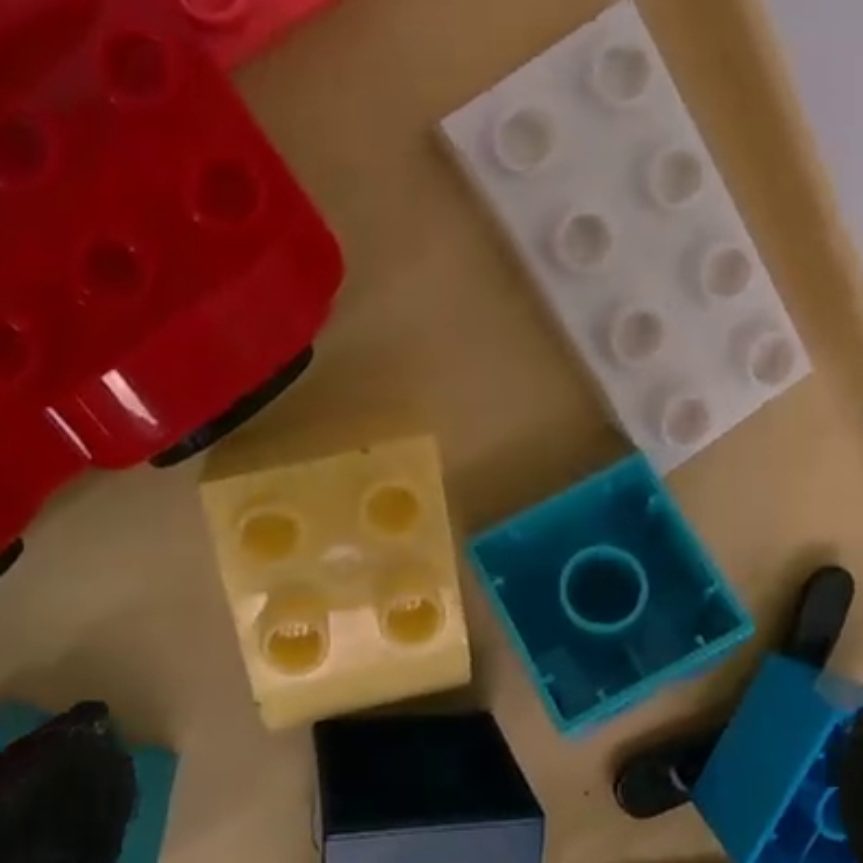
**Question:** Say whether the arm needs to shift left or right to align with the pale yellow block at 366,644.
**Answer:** left

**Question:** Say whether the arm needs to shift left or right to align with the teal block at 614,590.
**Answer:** right

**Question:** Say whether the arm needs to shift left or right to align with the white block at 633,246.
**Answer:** right

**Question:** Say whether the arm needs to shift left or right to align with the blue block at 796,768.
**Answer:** right

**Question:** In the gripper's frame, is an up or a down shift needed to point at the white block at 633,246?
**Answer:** up

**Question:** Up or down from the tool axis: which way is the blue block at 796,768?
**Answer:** down

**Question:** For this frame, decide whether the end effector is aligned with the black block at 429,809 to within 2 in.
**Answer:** yes

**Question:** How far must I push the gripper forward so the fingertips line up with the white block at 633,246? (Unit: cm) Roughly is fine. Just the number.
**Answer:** 6

